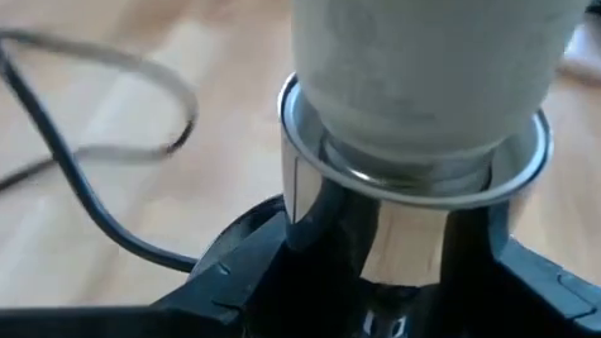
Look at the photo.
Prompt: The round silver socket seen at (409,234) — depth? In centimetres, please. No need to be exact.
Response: 6

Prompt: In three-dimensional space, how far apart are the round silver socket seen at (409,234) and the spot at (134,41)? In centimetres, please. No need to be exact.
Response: 32

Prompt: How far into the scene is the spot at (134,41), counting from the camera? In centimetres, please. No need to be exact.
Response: 32

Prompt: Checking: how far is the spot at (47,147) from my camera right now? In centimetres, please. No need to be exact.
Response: 25

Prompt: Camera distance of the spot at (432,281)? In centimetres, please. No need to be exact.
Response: 7

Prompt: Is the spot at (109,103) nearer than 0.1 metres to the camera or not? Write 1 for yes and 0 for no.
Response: 0

